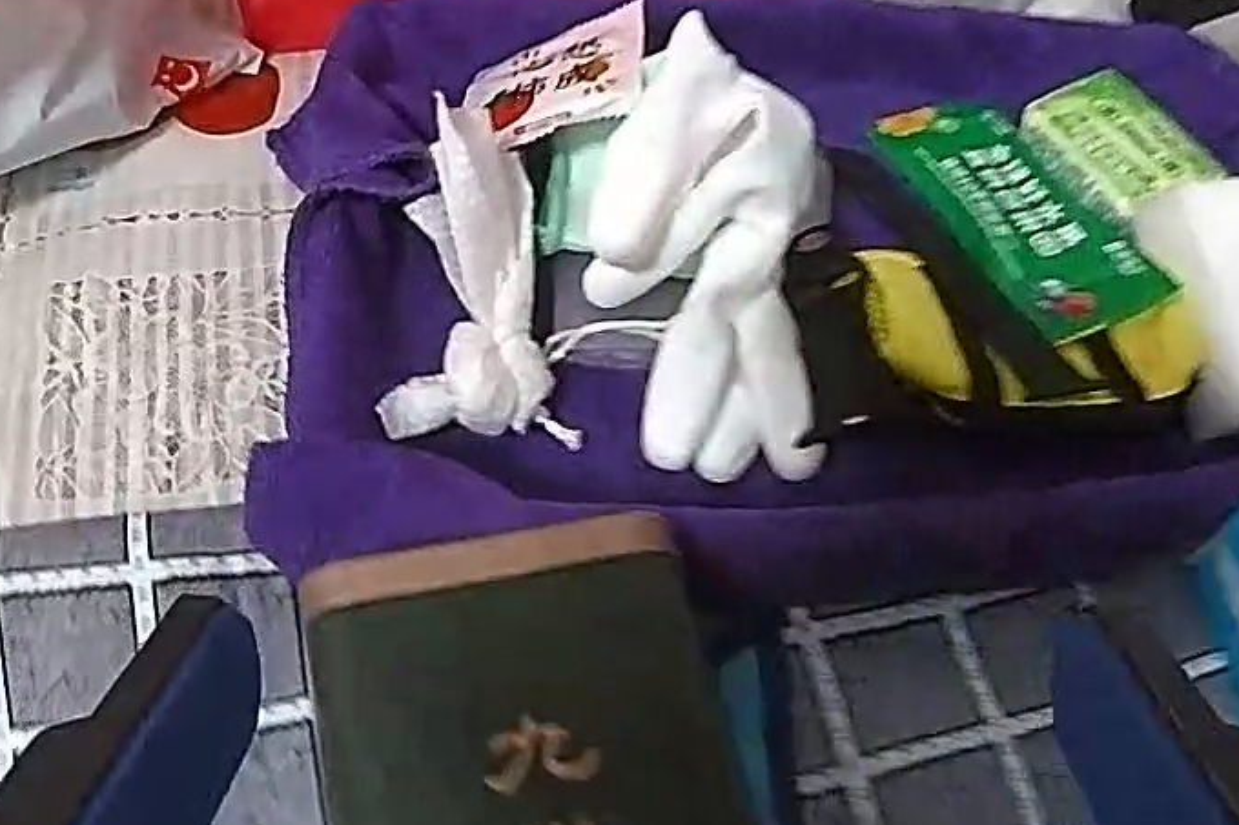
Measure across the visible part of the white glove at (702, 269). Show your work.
True span ≈ 12.3 cm
Edges: (699, 15), (705, 479)
Apparent span = sqrt((705 - 699)^2 + (479 - 15)^2) = 464 px
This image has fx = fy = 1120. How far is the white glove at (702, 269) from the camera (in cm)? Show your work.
Depth = focal length * true span / apparent span = 1120 * 12.3 / 464 = 29.7 cm
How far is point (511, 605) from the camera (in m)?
0.214
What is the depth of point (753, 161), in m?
0.282
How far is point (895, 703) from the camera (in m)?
0.269
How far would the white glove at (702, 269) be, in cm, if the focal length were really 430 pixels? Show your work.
Depth = focal length * true span / apparent span = 430 * 12.3 / 464 = 11.4 cm
